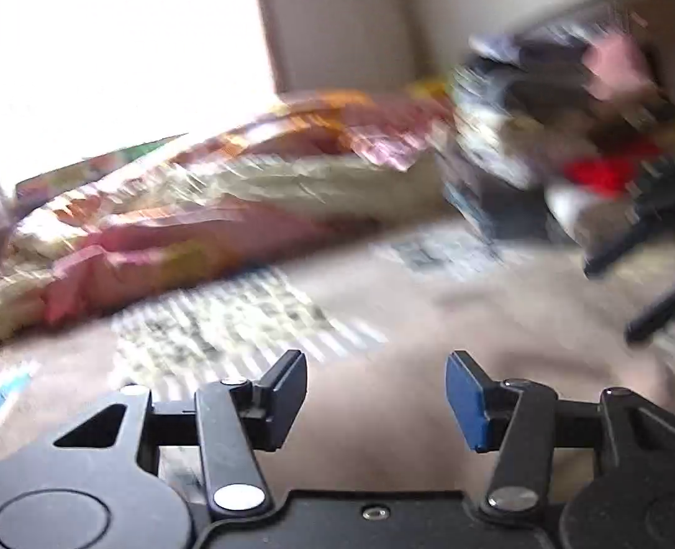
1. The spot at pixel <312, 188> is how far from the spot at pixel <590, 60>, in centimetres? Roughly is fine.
62 centimetres
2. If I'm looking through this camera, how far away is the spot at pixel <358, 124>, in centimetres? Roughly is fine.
120 centimetres
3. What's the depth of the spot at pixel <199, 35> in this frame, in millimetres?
1797 millimetres
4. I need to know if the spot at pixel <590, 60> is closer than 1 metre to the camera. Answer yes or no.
yes
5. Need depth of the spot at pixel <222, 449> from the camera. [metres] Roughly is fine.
0.07 metres
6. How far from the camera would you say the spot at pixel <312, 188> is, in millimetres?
982 millimetres
